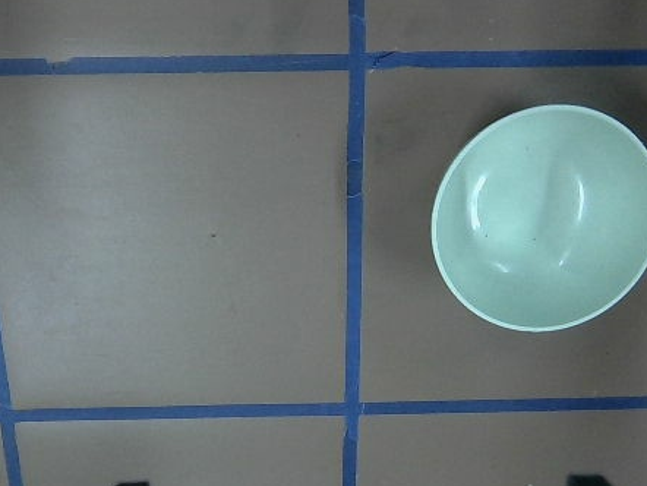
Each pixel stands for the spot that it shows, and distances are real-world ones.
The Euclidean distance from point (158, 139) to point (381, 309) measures 0.187 metres.
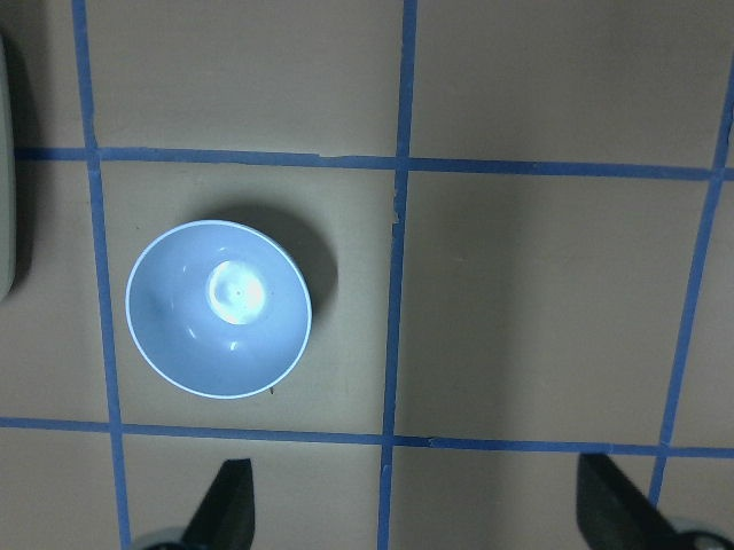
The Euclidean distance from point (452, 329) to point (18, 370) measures 0.377 metres.
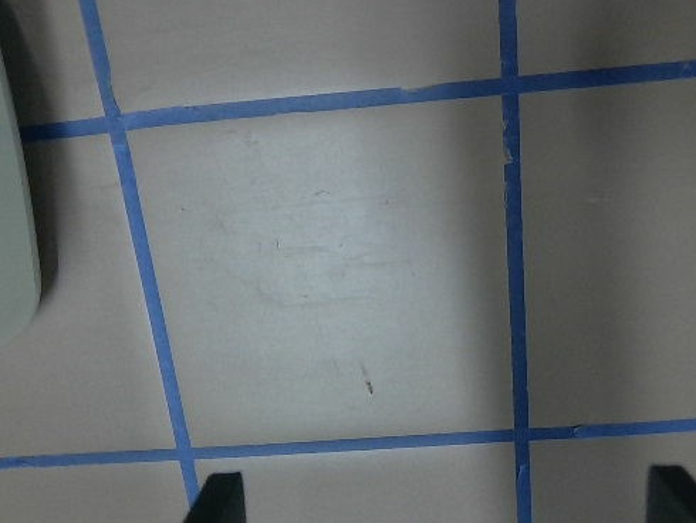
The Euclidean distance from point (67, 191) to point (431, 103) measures 0.237 metres.
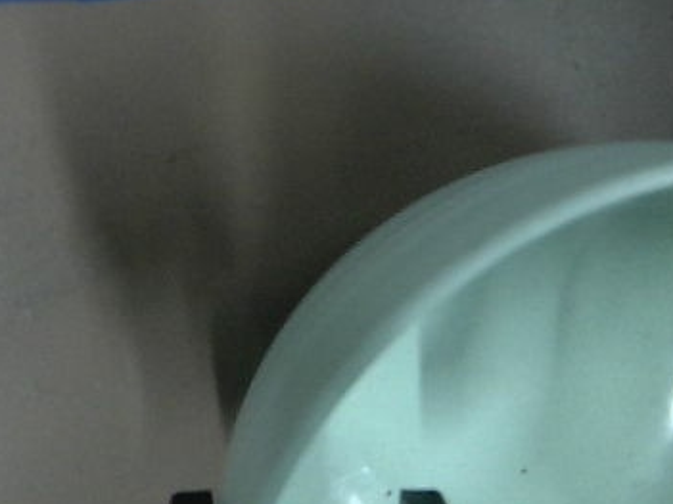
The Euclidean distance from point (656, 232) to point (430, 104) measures 0.050 metres.
